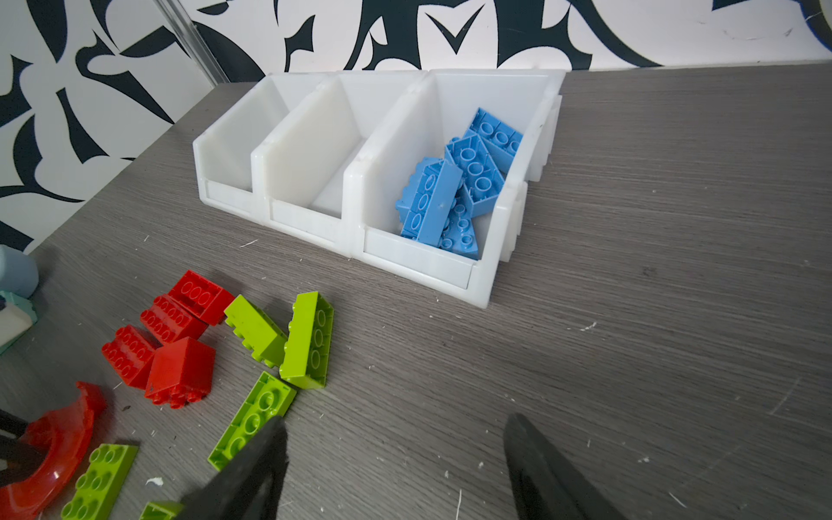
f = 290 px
- If you crop this photo from the bottom edge upward, is the blue lego at column 440, row 181 the last of the two to be cut away, compared with the lime brick at column 261, row 334? Answer in JSON.
- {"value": "yes"}
- To move the view from the green brick at column 99, row 482 over to the lime brick at column 261, row 334, should the camera pan right or left? Answer in JSON.
- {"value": "right"}
- Placing a thin print of this photo face down on a lightbox and looking down through the paper, which side would the green brick at column 99, row 482 appear on: left or right? Answer in JSON.
- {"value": "right"}
- From the camera's view, is it untrue that the lime brick at column 261, row 334 is not to the right of the blue lego at column 440, row 181? Answer in JSON.
- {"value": "no"}
